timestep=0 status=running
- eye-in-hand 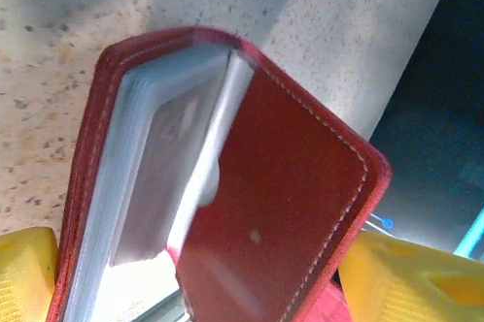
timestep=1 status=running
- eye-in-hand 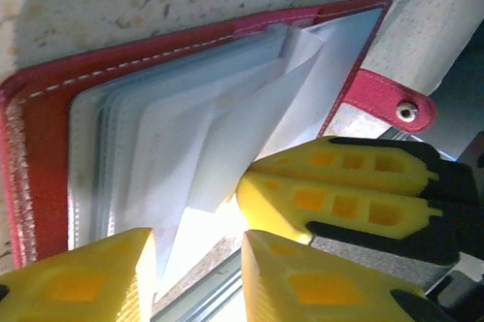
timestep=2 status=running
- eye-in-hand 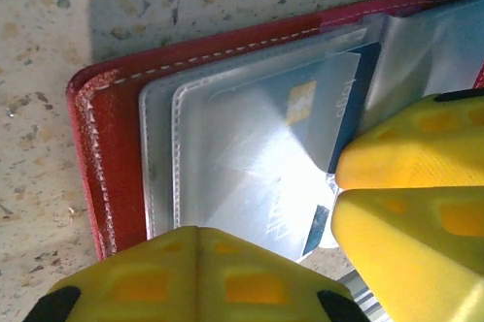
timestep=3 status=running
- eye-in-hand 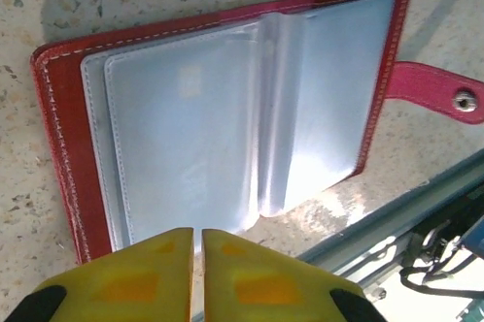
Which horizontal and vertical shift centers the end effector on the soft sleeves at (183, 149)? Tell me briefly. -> Jog 0.5 cm left and 0.2 cm up.
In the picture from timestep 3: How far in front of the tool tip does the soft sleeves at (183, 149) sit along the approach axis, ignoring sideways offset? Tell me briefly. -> About 4.2 cm along the axis.
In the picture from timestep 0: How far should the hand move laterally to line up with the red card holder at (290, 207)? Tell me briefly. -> My estimate is 2.4 cm right.
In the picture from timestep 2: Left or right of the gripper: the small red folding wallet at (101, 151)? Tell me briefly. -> That's left.
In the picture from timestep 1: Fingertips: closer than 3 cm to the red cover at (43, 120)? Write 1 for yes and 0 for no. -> 0
